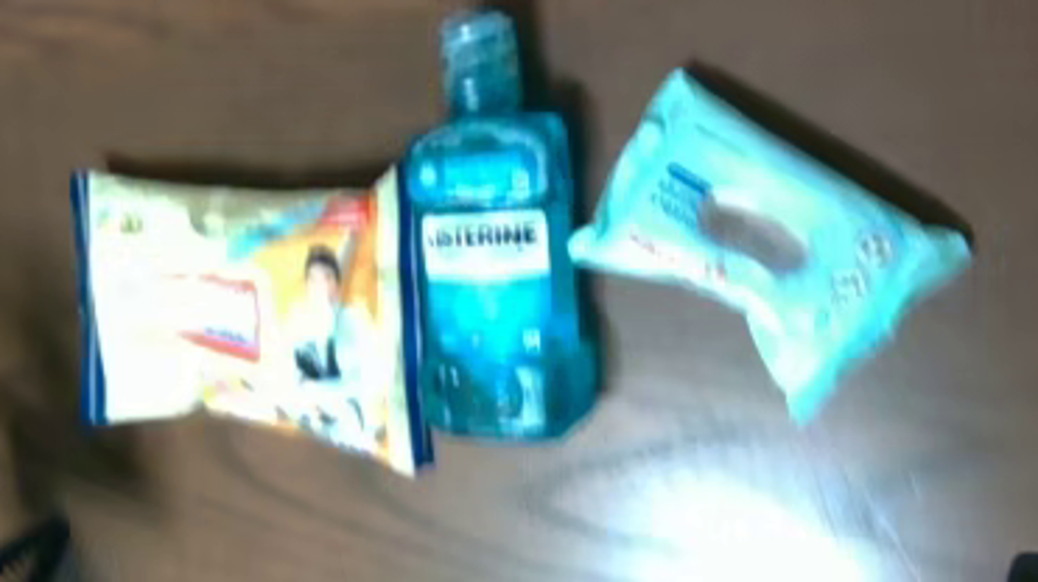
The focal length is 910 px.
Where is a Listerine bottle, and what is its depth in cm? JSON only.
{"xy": [507, 370], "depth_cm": 37.3}
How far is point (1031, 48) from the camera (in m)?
0.307
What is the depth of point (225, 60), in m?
0.459
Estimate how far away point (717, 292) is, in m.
0.334
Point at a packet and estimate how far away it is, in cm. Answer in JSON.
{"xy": [731, 222], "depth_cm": 32.9}
